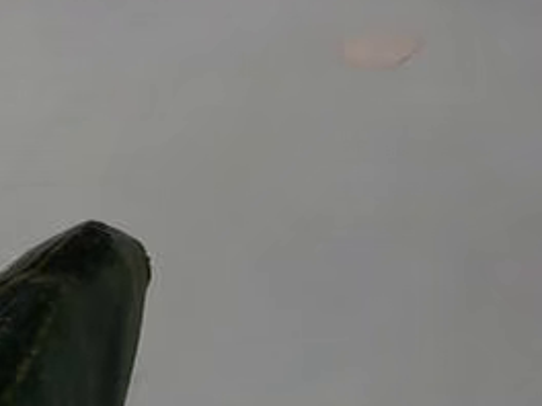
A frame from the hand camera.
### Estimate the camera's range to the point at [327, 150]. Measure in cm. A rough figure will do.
41

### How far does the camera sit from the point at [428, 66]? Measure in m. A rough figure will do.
0.47

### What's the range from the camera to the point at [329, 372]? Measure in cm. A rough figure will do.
29

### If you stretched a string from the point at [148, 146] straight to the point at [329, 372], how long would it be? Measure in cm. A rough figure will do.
19

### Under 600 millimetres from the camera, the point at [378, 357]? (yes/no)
Yes.

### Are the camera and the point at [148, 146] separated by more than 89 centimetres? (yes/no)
No.

